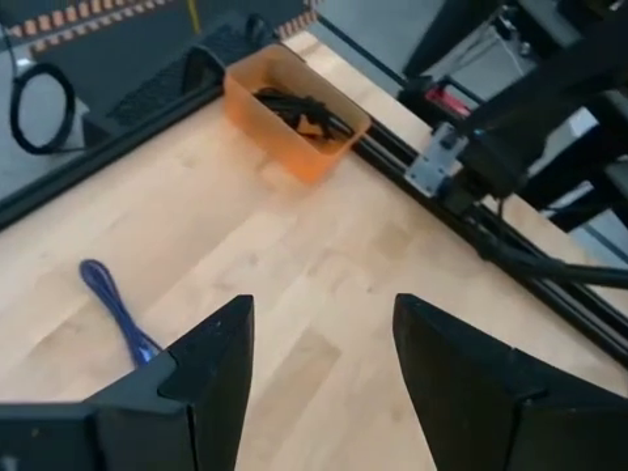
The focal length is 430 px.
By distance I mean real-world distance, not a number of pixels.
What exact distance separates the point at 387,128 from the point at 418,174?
93 mm

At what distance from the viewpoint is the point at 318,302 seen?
0.500 meters

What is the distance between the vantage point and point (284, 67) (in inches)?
24.25

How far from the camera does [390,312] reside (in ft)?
1.750

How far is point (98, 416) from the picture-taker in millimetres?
33

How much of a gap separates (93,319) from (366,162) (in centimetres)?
43.9

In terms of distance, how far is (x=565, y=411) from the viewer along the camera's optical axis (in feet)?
0.172

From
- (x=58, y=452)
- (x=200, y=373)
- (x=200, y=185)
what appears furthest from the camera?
(x=200, y=185)

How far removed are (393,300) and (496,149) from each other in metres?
0.227

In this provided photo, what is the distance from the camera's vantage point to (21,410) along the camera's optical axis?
33 mm

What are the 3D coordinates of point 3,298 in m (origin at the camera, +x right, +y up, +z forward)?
(-0.287, -0.059, 0.369)

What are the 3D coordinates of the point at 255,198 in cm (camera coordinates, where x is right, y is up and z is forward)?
(-7.6, 4.8, 54.2)

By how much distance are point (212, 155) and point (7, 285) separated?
0.278 m

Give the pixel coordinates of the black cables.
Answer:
(306,111)

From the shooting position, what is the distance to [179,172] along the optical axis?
51.6 cm

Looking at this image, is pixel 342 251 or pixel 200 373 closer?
pixel 200 373

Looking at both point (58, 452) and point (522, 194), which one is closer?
point (58, 452)

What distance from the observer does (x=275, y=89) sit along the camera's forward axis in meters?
0.630
